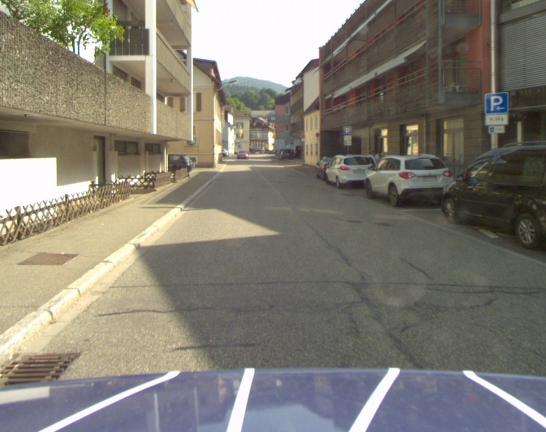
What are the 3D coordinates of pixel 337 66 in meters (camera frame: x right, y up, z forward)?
(5.57, 12.90, 35.80)

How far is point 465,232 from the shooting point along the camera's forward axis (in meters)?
9.52

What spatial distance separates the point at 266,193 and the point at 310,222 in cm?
669

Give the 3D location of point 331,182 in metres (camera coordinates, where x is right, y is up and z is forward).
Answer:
(3.00, 1.85, 22.53)

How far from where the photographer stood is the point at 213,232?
9296 millimetres

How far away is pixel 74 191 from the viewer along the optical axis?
11827 millimetres

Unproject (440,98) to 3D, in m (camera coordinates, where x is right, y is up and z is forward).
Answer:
(6.23, 4.43, 15.90)

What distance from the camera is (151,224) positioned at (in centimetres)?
968

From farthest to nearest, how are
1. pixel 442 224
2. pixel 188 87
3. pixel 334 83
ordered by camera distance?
pixel 334 83 > pixel 188 87 > pixel 442 224

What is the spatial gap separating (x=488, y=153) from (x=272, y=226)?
10.6 meters

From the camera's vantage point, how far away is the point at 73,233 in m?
8.57

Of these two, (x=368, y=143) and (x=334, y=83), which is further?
(x=334, y=83)

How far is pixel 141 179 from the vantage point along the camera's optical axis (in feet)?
64.6

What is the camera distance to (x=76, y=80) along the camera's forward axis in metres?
8.06

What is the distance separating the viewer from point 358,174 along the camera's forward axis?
63.7 feet

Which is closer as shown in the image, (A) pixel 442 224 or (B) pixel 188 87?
(A) pixel 442 224

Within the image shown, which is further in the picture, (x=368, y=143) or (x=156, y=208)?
(x=368, y=143)

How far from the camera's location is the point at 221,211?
497 inches

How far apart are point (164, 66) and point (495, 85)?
12447 millimetres

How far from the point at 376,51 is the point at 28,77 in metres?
19.7

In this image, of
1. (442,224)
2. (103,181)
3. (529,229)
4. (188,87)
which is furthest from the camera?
(188,87)

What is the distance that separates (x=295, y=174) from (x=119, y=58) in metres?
18.2

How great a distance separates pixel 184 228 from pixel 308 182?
13.9 meters
